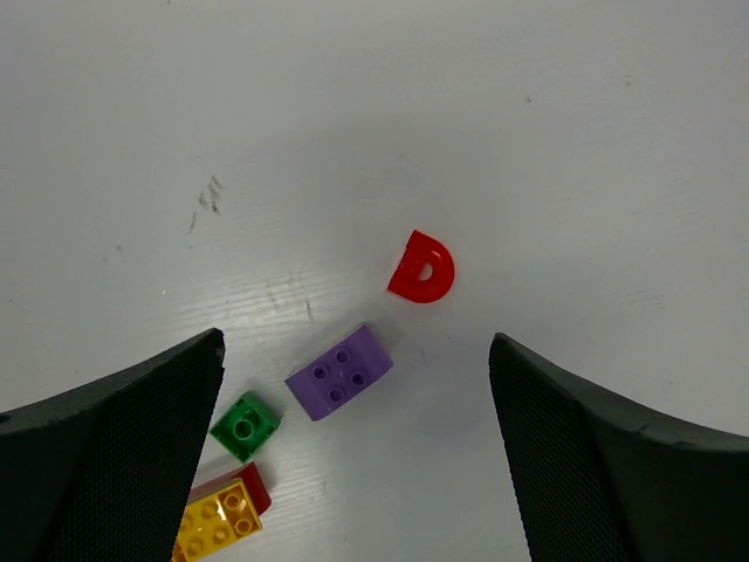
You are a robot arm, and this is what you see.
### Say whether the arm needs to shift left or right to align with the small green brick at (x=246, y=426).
Easy: left.

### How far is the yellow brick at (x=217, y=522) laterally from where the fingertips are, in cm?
8.7 centimetres left, approximately.

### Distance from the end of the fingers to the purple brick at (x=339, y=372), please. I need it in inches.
Close to 5.1 inches.

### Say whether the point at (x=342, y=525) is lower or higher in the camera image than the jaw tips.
In the camera image, the point at (x=342, y=525) appears lower than the jaw tips.

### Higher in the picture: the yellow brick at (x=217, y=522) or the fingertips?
In the picture, the fingertips appear higher than the yellow brick at (x=217, y=522).

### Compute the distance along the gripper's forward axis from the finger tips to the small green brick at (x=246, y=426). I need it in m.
The small green brick at (x=246, y=426): 0.035 metres.

